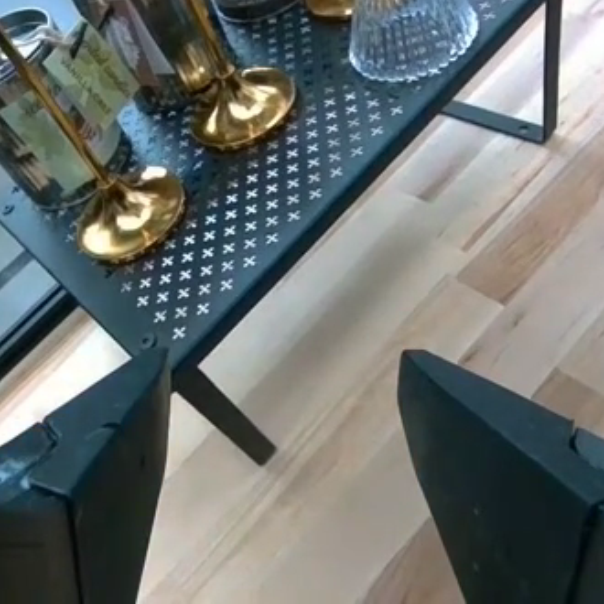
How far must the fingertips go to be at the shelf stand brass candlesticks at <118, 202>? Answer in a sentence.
The distance separating the shelf stand brass candlesticks at <118, 202> from the fingertips is 23.7 cm.
